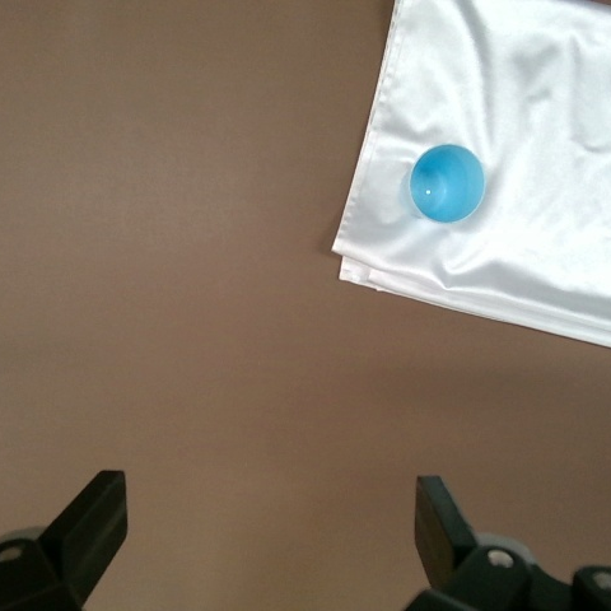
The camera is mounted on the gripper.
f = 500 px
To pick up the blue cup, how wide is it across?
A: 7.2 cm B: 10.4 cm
A
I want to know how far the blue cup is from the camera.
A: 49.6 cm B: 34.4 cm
A
